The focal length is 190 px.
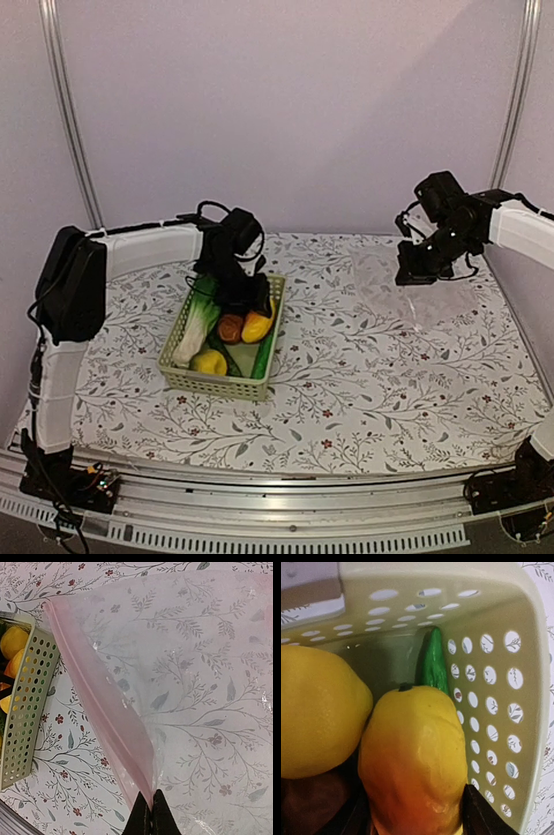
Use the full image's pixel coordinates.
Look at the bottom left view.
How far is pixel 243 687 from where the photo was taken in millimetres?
225

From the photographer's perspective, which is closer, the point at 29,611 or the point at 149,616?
the point at 149,616

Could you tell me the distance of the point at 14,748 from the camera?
0.892ft

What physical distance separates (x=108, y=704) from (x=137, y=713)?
0.044 metres

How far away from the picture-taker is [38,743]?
322 millimetres

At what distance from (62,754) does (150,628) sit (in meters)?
0.246

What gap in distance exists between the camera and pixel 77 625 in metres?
0.300

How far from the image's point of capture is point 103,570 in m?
0.294

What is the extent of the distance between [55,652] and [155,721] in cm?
19.7

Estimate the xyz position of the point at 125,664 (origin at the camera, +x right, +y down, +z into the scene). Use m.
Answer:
(-0.016, -0.049, 0.274)

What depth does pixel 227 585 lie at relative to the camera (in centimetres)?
23.1

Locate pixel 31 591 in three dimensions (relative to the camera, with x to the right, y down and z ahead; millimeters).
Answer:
(-241, -239, 350)

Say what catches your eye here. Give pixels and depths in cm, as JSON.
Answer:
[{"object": "zip-top bag", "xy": [221, 704], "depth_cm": 23.3}]

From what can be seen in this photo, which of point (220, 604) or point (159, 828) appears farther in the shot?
point (220, 604)

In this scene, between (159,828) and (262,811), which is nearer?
(159,828)

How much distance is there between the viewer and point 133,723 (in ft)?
0.876

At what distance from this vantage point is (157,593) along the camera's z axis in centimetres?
26.3

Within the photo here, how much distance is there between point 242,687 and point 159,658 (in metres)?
0.119
